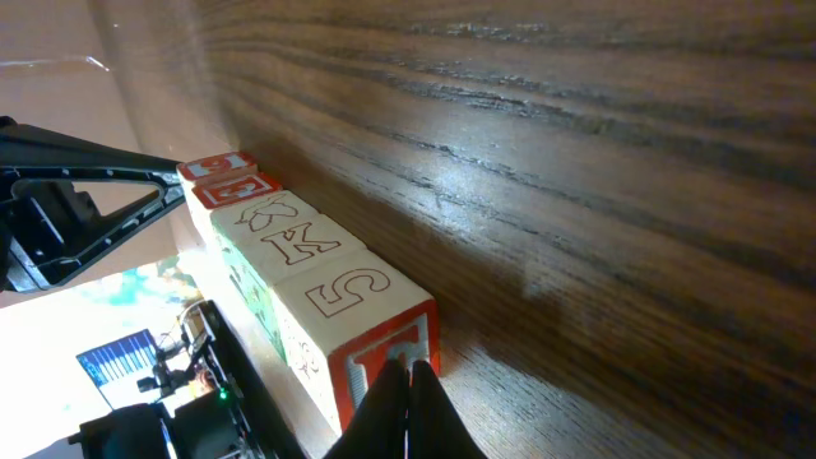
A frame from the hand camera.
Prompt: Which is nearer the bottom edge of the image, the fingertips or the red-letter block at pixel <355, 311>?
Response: The fingertips are nearer the bottom of the image than the red-letter block at pixel <355, 311>.

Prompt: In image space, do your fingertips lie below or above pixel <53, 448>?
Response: The fingertips appear above pixel <53, 448> in the picture.

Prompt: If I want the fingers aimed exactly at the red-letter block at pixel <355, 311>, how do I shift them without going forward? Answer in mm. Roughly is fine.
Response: Correction is 11 mm left and 15 mm up.

